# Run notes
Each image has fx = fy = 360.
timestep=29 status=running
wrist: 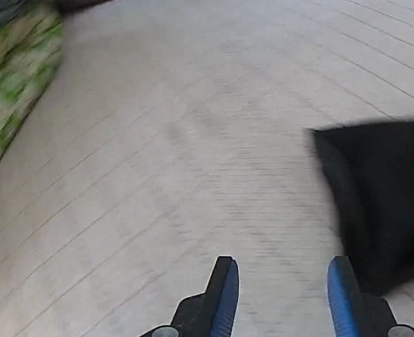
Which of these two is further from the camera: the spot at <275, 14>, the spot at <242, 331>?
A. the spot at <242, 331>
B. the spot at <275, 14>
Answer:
B. the spot at <275, 14>
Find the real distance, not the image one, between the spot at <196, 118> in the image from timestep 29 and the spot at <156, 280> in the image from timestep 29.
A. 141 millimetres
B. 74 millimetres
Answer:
A. 141 millimetres
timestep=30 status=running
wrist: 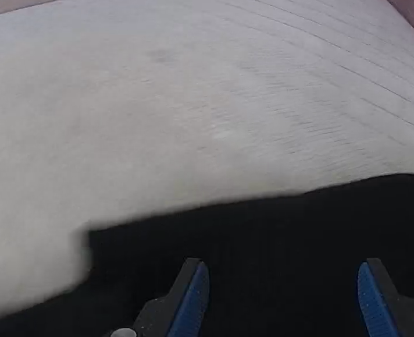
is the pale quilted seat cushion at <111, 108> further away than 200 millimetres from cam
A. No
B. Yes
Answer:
B. Yes
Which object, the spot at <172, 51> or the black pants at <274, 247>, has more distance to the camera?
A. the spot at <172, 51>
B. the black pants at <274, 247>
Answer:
A. the spot at <172, 51>
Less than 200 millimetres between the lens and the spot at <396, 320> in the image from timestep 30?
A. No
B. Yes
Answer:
B. Yes
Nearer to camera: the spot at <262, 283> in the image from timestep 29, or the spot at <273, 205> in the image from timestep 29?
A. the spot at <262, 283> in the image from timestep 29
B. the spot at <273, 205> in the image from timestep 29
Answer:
A. the spot at <262, 283> in the image from timestep 29
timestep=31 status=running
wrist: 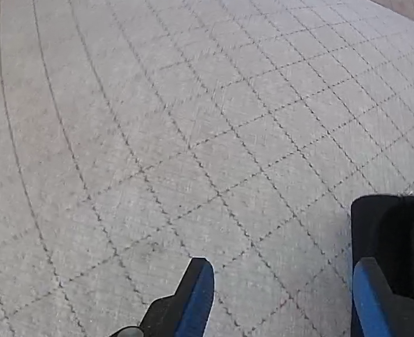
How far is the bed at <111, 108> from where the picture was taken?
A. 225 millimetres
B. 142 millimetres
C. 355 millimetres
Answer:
A. 225 millimetres
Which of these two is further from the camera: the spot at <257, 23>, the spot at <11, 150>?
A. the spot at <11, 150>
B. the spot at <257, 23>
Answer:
B. the spot at <257, 23>
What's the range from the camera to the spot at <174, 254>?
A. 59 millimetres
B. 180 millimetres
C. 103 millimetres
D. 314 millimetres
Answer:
B. 180 millimetres
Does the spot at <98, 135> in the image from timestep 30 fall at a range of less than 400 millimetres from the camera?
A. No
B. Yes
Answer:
B. Yes
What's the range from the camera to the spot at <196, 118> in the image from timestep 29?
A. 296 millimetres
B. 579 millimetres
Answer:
A. 296 millimetres
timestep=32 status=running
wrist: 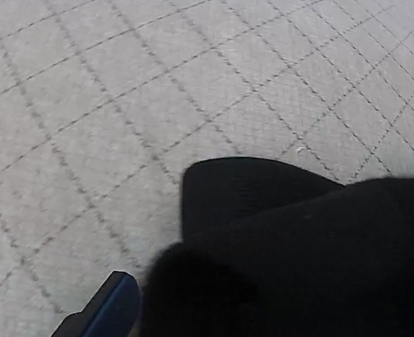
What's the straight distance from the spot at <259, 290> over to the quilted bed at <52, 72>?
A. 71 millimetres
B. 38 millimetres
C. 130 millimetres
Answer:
C. 130 millimetres
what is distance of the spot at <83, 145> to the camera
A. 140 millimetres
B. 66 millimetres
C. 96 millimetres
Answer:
A. 140 millimetres
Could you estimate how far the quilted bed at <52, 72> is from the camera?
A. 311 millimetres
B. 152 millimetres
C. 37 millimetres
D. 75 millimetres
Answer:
B. 152 millimetres
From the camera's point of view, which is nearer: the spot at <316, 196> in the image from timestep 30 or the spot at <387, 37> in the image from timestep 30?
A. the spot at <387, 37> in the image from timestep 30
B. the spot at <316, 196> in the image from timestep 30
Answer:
B. the spot at <316, 196> in the image from timestep 30
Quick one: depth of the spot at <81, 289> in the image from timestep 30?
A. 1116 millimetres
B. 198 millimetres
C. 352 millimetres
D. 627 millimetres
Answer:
B. 198 millimetres
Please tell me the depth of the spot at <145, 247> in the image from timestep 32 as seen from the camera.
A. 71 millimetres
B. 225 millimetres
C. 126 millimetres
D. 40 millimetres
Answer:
C. 126 millimetres
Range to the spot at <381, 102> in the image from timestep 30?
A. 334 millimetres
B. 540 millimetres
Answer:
A. 334 millimetres
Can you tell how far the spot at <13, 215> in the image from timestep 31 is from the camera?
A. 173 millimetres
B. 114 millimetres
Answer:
A. 173 millimetres
